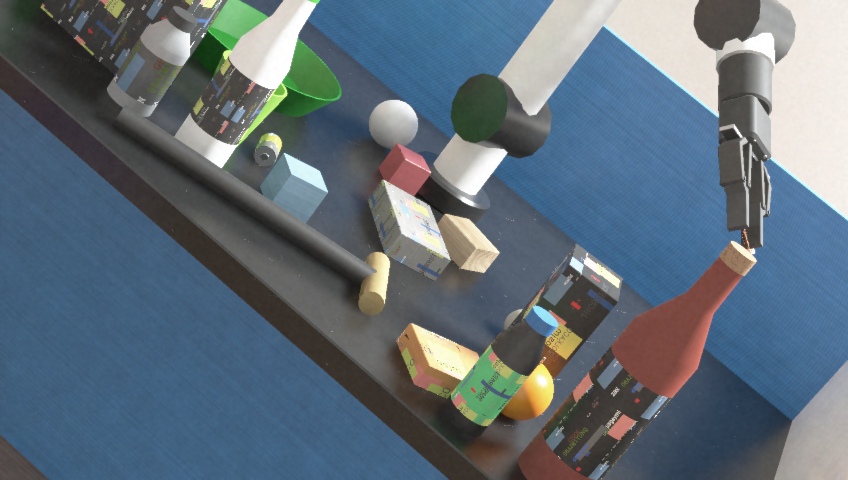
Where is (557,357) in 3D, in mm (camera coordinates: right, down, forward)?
(140, 123, 1569)

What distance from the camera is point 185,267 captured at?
246.6 cm

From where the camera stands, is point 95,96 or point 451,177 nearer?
point 95,96

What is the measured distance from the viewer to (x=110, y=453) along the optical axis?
8.412 feet

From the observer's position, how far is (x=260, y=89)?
1.54 metres

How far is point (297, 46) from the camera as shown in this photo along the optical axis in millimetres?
2037

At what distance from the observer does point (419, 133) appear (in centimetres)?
220.8

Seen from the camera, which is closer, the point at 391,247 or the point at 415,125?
the point at 391,247

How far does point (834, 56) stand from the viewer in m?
5.66

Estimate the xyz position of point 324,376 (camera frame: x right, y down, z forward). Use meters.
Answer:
(-0.161, 0.220, 2.416)

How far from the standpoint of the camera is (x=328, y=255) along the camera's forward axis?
1.56 m

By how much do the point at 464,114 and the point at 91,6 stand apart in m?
0.52

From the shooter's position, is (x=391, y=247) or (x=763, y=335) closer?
(x=391, y=247)

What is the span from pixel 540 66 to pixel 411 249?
345 millimetres

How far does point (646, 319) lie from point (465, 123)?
0.60m

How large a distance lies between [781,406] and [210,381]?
925 millimetres

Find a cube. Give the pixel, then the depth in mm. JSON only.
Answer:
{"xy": [295, 187], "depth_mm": 1601}

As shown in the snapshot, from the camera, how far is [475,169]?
1.96 m
